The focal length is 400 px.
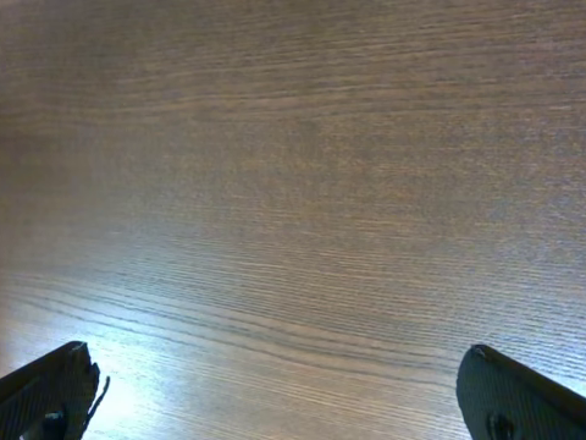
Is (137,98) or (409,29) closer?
(409,29)

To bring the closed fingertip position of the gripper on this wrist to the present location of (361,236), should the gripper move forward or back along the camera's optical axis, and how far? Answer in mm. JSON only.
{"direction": "forward", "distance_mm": 159}

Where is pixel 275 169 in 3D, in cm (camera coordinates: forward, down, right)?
(26.6, -3.4, -1.2)

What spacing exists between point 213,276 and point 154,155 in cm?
10.2

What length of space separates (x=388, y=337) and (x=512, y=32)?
189mm

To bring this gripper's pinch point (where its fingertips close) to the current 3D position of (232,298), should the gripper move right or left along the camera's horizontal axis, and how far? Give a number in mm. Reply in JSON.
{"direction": "left", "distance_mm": 41}

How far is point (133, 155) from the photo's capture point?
0.303 m

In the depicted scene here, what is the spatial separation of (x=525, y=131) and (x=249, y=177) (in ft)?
0.545

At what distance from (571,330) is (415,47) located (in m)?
0.181

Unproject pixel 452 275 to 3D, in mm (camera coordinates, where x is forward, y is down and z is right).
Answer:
(240, 33, 95)

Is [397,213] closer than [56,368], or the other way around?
[56,368]

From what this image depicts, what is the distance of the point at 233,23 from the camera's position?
26.1 cm

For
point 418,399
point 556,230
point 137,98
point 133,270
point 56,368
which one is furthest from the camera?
point 133,270

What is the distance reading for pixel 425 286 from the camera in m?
0.246

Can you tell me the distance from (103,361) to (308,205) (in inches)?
9.40

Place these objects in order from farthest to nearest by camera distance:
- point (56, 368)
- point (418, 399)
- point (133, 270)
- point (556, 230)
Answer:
point (133, 270) → point (418, 399) → point (556, 230) → point (56, 368)

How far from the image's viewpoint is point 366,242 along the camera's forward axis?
0.833 feet

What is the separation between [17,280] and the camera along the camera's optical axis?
36.7cm

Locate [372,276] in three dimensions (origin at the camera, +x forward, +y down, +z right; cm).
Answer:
(25.6, 3.6, 5.1)

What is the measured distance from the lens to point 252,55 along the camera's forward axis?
0.853 ft

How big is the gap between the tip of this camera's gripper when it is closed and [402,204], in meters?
0.170

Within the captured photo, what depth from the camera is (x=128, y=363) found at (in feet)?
1.099

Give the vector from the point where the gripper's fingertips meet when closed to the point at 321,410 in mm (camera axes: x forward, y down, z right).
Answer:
(187, 100, 24)

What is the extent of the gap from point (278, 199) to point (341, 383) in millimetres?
133

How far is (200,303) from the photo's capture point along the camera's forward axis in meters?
0.302

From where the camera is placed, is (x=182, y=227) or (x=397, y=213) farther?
(x=182, y=227)

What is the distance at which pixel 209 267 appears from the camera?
0.294 m
